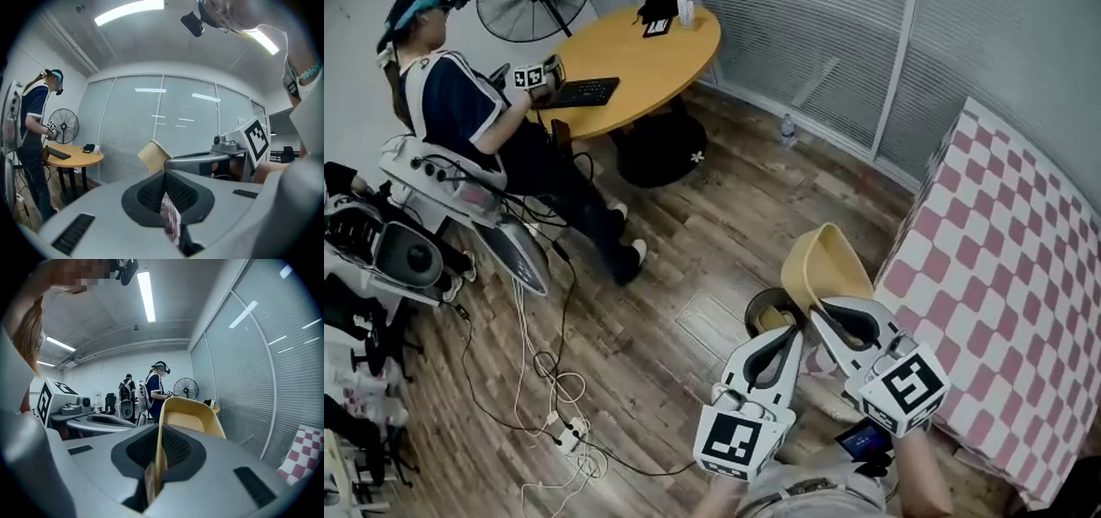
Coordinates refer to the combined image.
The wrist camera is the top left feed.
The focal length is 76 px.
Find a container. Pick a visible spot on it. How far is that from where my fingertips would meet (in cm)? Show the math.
Where the fingertips would meet: pixel (168, 165), depth ≈ 11.0 cm
Container: pixel (152, 155), depth ≈ 13.5 cm
Ahead = object depth - fingertip depth = 13.5 - 11.0 = 2.5 cm
Right of the fingertips ≈ -2.7 cm
Down from the fingertips ≈ -0.8 cm
Distance = √(ahead² + right² + down²) = √(2.5² + (-2.7)² + (-0.8)²) = 3.8 cm
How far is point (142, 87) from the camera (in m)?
1.31
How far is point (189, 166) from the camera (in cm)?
11.4
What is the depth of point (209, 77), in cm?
128.4
